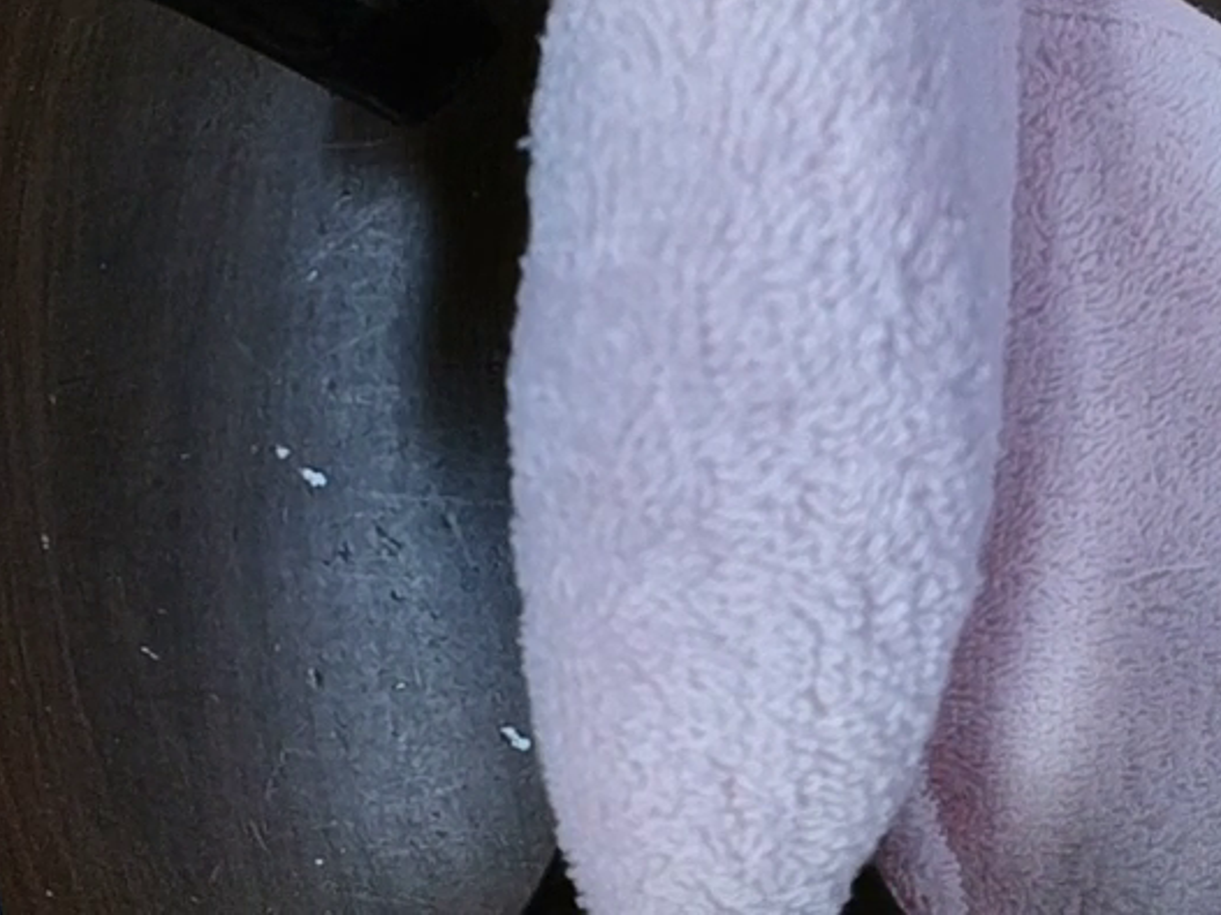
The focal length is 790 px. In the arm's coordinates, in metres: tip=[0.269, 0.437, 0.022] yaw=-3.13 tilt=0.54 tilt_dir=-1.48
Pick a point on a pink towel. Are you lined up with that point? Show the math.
Pink towel: pixel (969, 348)
Spot straight below the gripper: (715, 749)
Gap right in the image ≈ 0.021 m
Gap up in the image ≈ 0.049 m
Image right, in the arm's axes = (cos(yaw), sin(yaw)) = (cos(-3.13), sin(-3.13)) = (-1.000, -0.012)
Image up, in the arm's axes = (-sin(yaw), cos(yaw)) = (0.012, -1.000)
Move = gap right · image right + gap up · image up = 0.021 · (-1.000, -0.012) + 0.049 · (0.012, -1.000) = (-0.020, -0.049) m
New position = tip + move = (0.269, 0.437) + (-0.020, -0.049) = (0.249, 0.388) m
Length of the move = √((-0.020)² + (-0.049)²) = 0.053 m
Lined up (within 0.02 m)? 0.053 ≥ 0.02, so no
